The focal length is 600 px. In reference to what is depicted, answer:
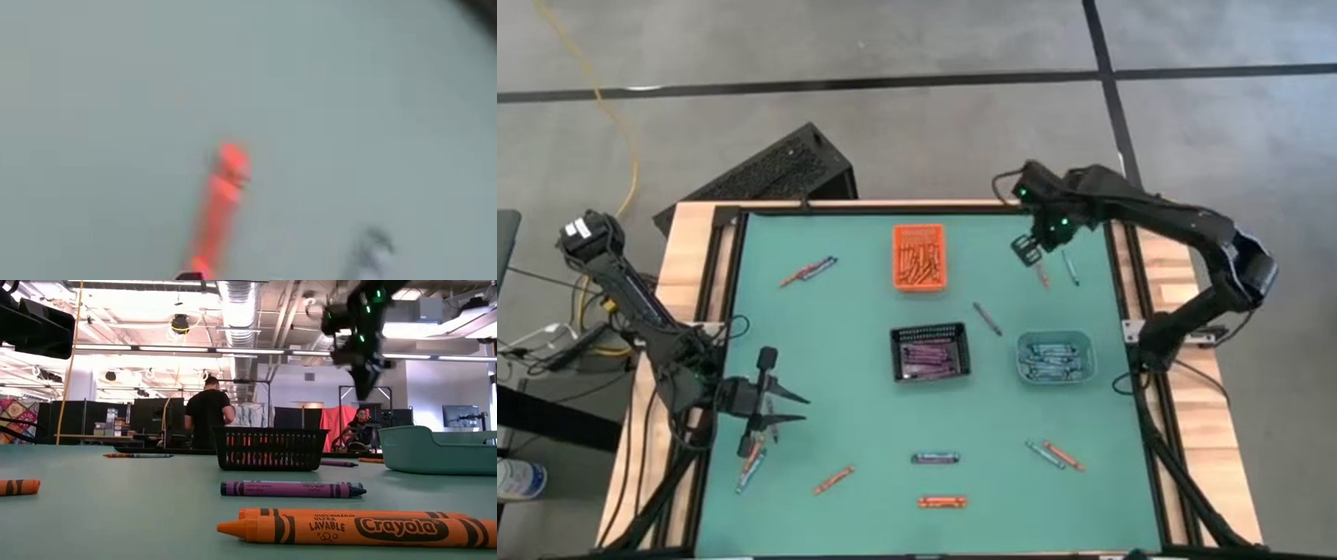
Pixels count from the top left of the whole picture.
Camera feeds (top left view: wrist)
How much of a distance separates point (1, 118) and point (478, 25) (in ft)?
0.633

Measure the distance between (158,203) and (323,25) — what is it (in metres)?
0.095

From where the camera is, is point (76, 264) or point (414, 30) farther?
point (414, 30)

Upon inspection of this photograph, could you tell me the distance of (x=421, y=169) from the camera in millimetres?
248

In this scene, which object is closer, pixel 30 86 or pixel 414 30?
pixel 30 86

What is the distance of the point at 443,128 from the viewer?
0.251m

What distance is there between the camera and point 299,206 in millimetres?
239

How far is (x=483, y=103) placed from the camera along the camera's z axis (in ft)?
0.835

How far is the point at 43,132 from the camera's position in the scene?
0.224 meters

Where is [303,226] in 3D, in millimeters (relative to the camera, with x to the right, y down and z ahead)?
(21, 35, 238)

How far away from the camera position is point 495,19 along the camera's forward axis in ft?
0.844

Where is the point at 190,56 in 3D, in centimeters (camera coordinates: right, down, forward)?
(-2.3, -3.2, 23.6)

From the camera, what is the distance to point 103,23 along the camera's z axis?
0.231m

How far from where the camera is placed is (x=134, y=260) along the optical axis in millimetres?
226

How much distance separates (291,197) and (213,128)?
0.041m

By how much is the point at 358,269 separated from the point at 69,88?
134 millimetres
